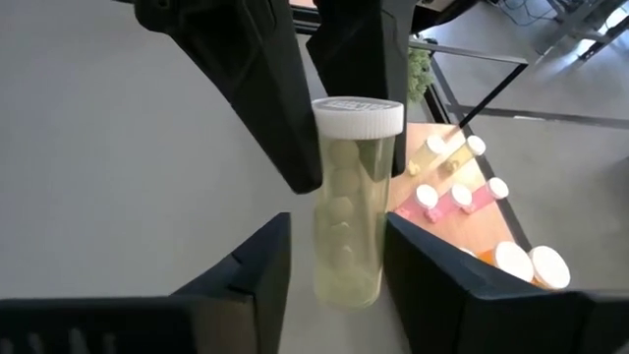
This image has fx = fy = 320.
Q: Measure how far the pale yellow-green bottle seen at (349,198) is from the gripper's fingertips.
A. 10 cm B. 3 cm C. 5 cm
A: B
